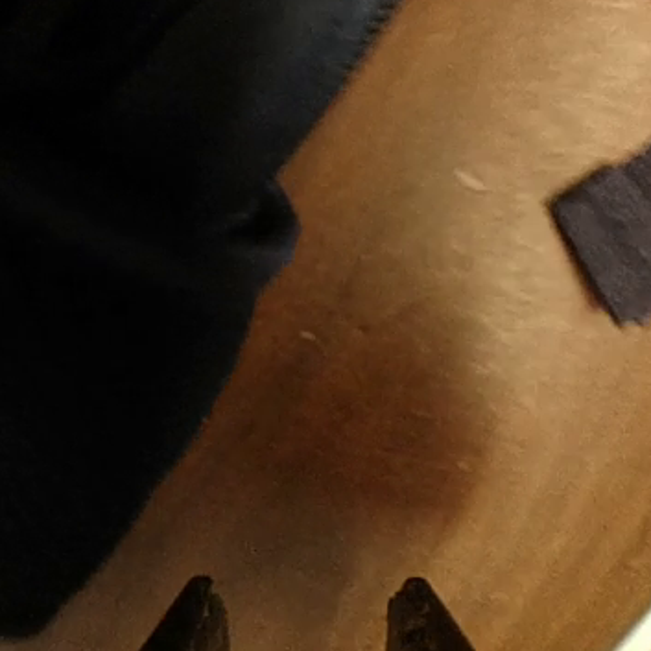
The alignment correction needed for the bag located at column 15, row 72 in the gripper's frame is 5.0 cm to the left and 8.1 cm up.
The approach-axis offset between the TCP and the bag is 3.8 cm.
